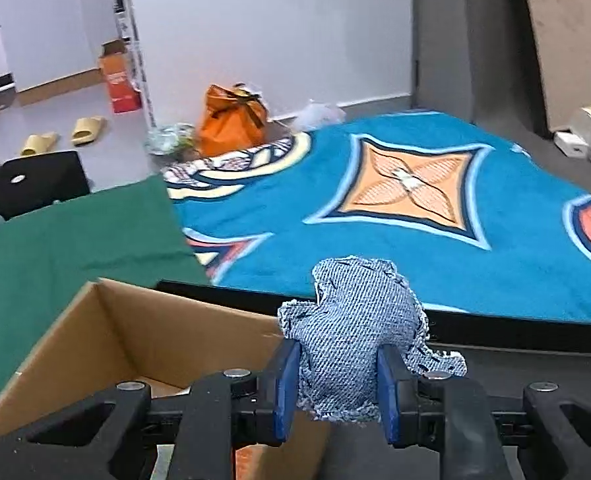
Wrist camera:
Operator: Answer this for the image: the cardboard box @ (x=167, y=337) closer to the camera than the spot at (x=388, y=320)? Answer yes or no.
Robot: No
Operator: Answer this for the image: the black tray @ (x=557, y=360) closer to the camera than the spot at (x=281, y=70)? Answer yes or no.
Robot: Yes
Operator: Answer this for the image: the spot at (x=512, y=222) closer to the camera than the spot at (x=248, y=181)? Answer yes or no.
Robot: Yes
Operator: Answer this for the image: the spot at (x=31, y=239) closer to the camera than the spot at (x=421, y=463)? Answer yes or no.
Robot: No
